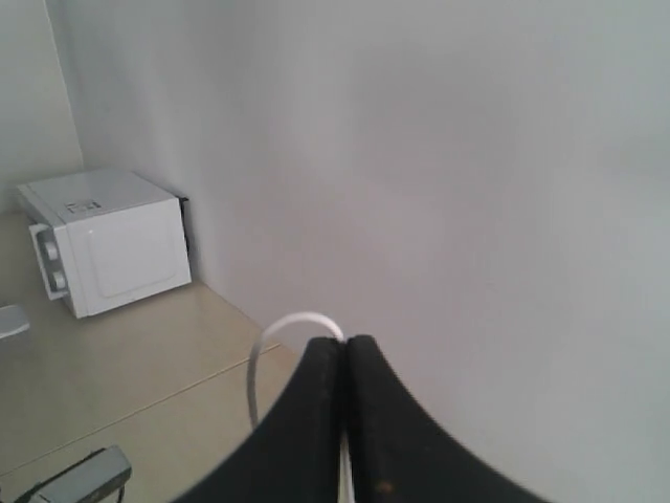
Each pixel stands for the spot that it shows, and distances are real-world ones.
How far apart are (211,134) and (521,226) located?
730mm

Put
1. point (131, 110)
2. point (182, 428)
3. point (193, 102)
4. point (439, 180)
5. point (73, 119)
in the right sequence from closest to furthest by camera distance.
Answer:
point (439, 180) < point (182, 428) < point (193, 102) < point (131, 110) < point (73, 119)

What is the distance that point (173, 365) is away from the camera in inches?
43.45

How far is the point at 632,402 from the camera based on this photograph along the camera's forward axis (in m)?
0.511

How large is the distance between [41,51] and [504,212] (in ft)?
6.072

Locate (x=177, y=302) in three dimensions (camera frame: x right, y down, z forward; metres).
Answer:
(-0.404, 0.182, 1.340)

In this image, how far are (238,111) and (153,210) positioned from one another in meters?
0.439

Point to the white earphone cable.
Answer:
(283,321)

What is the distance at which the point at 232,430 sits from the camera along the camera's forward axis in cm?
92.4

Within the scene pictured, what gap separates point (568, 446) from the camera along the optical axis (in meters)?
0.596

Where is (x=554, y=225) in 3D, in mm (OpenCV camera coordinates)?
(225, -6, 528)

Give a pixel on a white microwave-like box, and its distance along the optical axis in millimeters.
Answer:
[105,242], 1239 millimeters

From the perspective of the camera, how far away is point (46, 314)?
4.270 ft

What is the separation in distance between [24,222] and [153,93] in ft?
3.164

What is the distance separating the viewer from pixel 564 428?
59.3 cm

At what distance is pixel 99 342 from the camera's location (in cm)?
119.0

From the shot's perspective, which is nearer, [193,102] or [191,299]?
[193,102]

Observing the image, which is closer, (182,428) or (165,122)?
(182,428)

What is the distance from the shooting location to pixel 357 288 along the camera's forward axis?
2.748 ft
